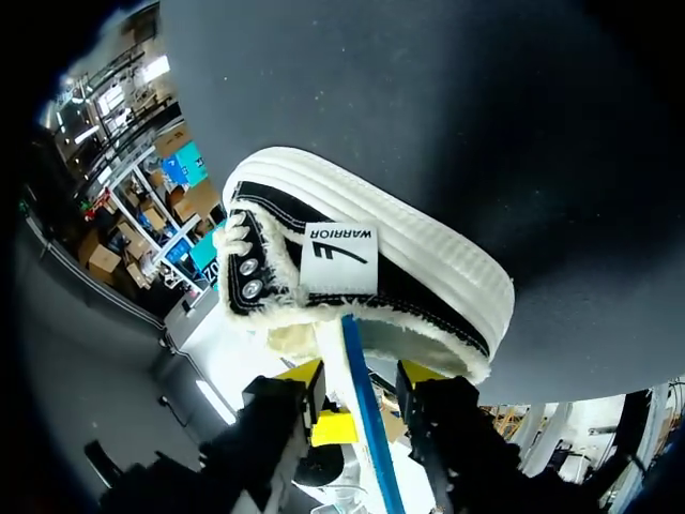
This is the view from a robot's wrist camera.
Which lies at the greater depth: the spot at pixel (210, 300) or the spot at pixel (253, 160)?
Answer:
The spot at pixel (210, 300).
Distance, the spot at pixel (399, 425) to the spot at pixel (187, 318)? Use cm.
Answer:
367.4 cm.
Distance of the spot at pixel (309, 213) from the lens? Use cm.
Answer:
12.0 cm.
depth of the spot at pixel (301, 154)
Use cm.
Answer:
13.1 cm.
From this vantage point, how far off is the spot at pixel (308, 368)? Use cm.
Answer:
9.2 cm.
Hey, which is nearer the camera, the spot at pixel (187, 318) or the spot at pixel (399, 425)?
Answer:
The spot at pixel (399, 425).
